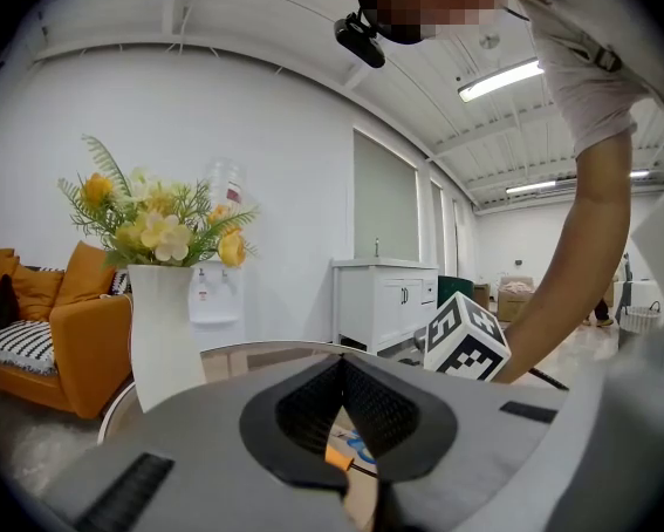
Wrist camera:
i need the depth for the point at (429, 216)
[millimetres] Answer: 2634 millimetres
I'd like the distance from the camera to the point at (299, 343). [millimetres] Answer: 577 millimetres
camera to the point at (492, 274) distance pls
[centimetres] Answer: 378.1 centimetres
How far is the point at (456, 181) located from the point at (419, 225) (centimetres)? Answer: 179.2 centimetres
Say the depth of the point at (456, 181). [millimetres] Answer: 3091 millimetres
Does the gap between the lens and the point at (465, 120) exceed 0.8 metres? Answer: Yes
